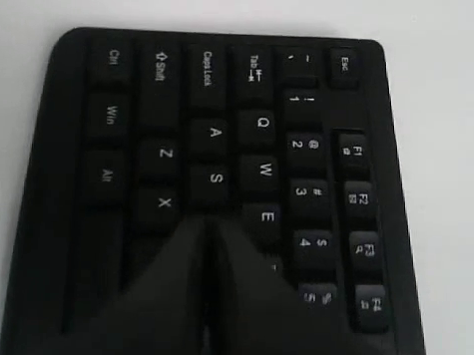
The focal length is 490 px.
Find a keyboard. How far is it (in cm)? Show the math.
Position in the image: (164, 125)
Opposite edges: (23, 200), (402, 194)
Size in pixels = sqrt((402 - 23)^2 + (200 - 194)^2) = 379 px
Physical size ≈ 14.3 cm
Depth = focal length * physical size / size in pixels = 490 * 14.3 / 379 = 18.5 cm
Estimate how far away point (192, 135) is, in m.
0.187
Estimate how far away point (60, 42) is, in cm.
20.2
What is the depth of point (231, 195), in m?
0.183
